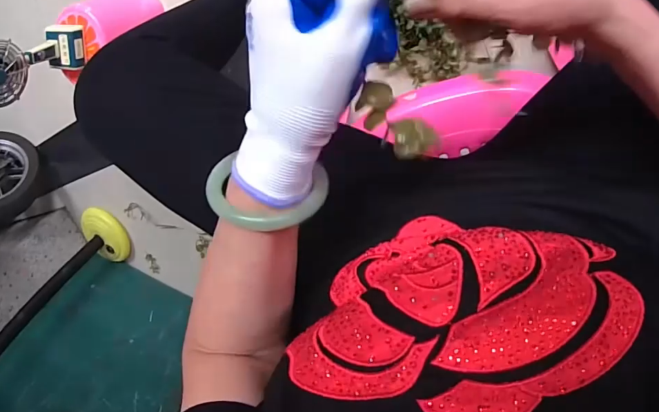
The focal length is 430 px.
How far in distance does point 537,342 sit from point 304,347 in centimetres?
12.5

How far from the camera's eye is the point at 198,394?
26.8 centimetres

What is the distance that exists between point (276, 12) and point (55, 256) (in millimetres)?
1374

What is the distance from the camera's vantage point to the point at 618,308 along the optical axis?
0.170 metres

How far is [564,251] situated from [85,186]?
1.336 meters

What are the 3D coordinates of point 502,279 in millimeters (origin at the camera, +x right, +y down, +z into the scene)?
(93, 44, 218)

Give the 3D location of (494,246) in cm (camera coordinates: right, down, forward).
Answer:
(9.7, 2.7, 24.0)

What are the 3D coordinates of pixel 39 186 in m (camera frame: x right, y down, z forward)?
(-0.967, -0.006, 1.174)

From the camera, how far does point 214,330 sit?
0.971 ft

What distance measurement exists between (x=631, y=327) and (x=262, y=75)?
0.222 metres

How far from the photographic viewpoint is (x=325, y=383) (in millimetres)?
207

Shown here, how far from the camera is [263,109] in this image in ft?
0.690

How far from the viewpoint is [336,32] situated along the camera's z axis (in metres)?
0.179

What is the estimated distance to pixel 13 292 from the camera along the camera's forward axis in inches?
40.16

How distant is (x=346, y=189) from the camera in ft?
1.342

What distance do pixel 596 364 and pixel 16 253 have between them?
4.705ft

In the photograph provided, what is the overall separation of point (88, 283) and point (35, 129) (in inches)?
20.54

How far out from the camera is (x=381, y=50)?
0.206 m
